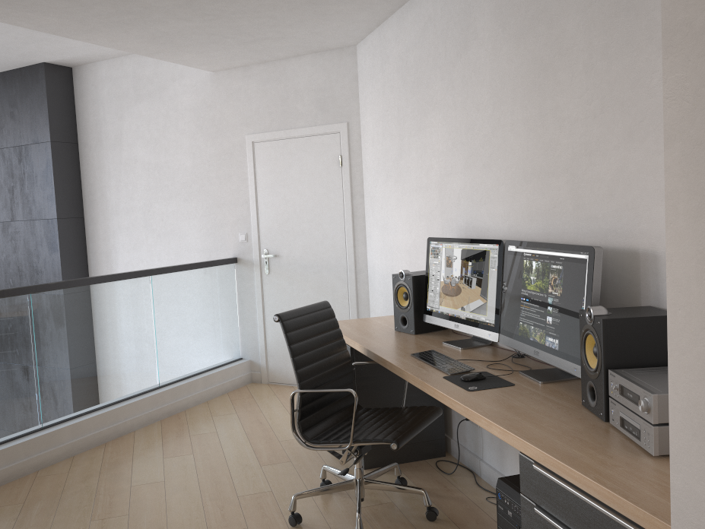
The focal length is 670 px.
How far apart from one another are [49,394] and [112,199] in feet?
8.95

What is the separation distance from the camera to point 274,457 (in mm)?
4050

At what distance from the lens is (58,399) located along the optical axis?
14.0 ft

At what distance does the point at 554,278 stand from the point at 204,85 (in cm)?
418

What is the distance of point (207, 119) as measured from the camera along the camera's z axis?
19.2 ft

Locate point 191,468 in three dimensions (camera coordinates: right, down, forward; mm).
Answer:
(-940, 1190, 3928)

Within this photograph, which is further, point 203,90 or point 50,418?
point 203,90

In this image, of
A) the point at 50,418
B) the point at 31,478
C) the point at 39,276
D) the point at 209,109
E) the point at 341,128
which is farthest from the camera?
the point at 39,276

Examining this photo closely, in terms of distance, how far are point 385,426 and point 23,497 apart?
2.07 m

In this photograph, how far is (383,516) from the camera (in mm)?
3200

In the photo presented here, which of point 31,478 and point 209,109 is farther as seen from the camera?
point 209,109

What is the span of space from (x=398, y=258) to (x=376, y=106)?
111 cm

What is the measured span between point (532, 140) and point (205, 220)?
3703 millimetres

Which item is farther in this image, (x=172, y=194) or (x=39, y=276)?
(x=39, y=276)

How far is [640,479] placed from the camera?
168 cm

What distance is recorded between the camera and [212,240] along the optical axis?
5955mm

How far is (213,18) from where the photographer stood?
13.8 feet

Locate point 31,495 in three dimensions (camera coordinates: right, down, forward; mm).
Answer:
(-1745, 1255, 3653)

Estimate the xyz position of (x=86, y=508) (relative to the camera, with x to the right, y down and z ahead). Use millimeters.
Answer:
(-1367, 1251, 3454)

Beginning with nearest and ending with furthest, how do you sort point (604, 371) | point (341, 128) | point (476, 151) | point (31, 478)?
point (604, 371) → point (476, 151) → point (31, 478) → point (341, 128)

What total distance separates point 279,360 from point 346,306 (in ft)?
2.72

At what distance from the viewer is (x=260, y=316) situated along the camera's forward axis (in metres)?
5.77

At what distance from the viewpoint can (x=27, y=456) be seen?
3.97 m
